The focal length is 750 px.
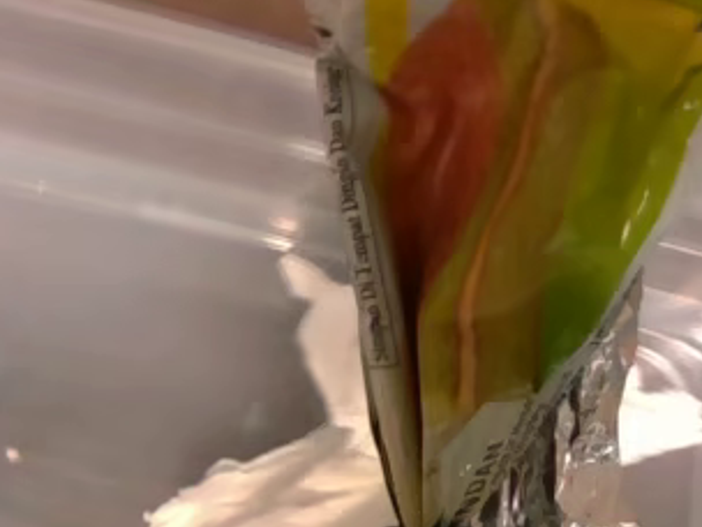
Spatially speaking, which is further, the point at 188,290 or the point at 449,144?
the point at 188,290

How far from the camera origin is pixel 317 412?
240mm

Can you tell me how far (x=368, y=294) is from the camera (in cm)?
8.3

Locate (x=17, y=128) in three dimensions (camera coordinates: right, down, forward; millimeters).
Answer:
(-111, -45, 264)

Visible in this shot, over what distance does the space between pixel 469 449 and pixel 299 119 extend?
0.660ft

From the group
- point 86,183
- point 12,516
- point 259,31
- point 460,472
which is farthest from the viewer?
point 259,31

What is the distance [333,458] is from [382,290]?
0.14m

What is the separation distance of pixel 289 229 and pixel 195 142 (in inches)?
1.78

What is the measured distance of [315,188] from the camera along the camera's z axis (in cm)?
26.2

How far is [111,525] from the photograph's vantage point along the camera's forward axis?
22.7 cm

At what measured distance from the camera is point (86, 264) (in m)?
0.25

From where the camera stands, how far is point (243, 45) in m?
0.28

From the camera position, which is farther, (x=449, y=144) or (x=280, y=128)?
(x=280, y=128)

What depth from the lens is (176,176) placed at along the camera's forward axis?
261 millimetres

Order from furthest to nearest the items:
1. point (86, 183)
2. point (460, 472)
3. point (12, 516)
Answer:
point (86, 183) → point (12, 516) → point (460, 472)

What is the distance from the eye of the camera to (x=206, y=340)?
245 mm

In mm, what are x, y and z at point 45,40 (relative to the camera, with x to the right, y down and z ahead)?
(-105, -77, 274)

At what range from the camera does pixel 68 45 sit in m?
0.27

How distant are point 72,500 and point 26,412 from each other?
0.03m

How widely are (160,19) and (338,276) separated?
114 mm

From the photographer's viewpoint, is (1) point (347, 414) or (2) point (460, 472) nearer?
(2) point (460, 472)

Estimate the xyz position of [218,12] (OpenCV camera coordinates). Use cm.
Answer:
(-4.7, -9.1, 28.2)
